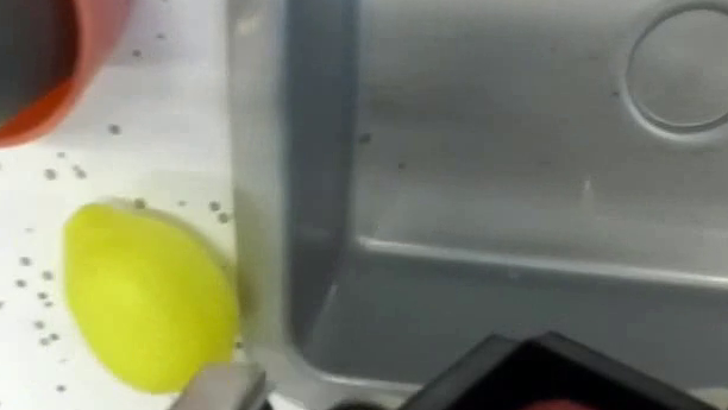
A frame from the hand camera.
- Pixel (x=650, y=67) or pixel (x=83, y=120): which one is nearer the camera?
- Pixel (x=83, y=120)
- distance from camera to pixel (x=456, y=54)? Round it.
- 28 centimetres
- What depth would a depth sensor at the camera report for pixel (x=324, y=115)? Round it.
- 26 centimetres
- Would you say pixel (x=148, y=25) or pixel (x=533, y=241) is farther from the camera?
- Pixel (x=533, y=241)
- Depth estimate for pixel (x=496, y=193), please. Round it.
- 30 centimetres
